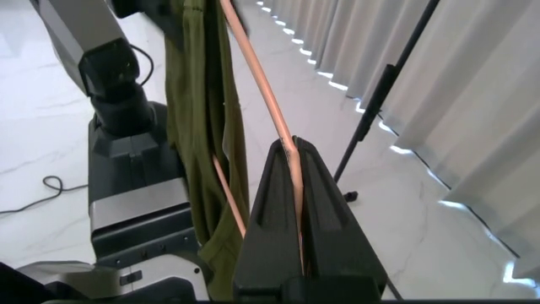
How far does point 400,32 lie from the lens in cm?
152.2

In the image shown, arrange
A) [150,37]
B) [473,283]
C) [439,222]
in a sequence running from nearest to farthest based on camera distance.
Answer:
[473,283]
[439,222]
[150,37]

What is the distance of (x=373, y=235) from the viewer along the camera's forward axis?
1.25 m

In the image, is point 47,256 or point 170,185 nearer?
point 170,185

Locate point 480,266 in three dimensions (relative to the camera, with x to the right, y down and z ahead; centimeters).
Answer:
(95.2, 50.9, 120.5)

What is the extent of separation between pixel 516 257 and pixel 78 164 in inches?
81.91

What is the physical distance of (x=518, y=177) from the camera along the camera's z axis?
1.18 meters

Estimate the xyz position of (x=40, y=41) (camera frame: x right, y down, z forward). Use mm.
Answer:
(-1633, -795, 1924)

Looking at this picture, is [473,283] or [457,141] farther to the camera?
[457,141]

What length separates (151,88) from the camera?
1687 millimetres

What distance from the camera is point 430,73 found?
4.681 feet

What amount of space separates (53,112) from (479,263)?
2.25 metres

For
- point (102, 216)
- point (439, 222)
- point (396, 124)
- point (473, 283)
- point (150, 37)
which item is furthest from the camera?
point (150, 37)

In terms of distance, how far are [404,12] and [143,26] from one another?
1.90 m

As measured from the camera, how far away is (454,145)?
1.42 metres

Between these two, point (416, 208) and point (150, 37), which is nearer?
point (416, 208)

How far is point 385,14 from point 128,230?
1731mm

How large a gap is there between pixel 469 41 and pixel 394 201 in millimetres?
815

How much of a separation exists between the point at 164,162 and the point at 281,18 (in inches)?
101.65

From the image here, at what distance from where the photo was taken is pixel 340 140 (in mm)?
1654

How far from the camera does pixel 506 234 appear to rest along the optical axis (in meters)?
1.27

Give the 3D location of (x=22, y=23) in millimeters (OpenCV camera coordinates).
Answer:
(-1903, -1004, 2082)

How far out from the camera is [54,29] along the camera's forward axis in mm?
358
